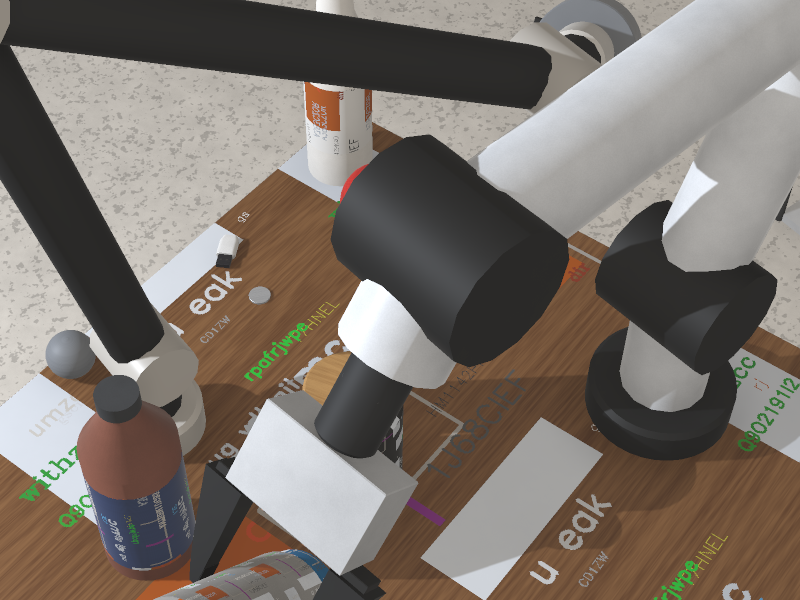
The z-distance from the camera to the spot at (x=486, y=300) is twenty-nine inches.
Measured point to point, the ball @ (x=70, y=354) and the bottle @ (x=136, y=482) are nine inches apart.
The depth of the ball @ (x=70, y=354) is forty-five inches.
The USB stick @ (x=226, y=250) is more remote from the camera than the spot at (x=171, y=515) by ten inches.
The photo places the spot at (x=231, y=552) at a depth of forty-two inches.
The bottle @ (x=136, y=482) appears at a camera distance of thirty-eight inches.
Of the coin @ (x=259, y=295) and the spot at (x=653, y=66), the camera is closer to the spot at (x=653, y=66).
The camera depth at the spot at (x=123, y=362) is forty-one inches.
